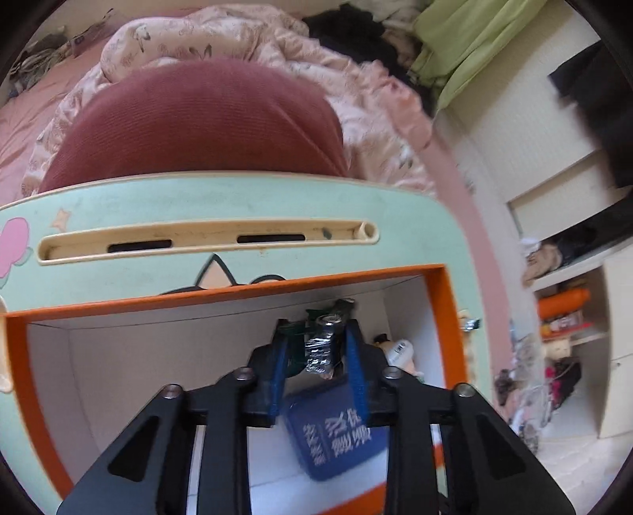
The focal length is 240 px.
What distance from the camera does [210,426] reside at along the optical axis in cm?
5.0

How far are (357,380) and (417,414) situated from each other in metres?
0.029

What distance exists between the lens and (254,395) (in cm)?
6.9

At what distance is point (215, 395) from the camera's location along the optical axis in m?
0.063

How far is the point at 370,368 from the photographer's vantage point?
3.21 inches

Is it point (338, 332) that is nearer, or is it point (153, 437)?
point (153, 437)

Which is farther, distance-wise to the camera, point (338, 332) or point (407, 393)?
point (338, 332)

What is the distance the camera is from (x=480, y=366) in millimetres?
238

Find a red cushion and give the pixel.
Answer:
(198, 127)

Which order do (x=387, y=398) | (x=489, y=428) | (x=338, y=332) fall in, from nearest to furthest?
(x=489, y=428) → (x=387, y=398) → (x=338, y=332)

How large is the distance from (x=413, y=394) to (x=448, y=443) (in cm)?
2.2

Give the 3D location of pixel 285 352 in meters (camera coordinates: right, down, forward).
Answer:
(-0.013, 0.037, 0.096)

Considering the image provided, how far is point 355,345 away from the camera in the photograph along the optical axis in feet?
0.317

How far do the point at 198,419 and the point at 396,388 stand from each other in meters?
0.063

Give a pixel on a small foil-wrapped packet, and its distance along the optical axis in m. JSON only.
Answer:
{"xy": [321, 349], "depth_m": 0.113}

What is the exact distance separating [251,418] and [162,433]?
0.092ft

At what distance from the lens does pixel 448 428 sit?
57 mm

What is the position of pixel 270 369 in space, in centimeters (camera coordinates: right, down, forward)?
(-1.6, 3.8, 8.2)

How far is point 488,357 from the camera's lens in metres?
0.248

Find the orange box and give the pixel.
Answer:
(443, 317)
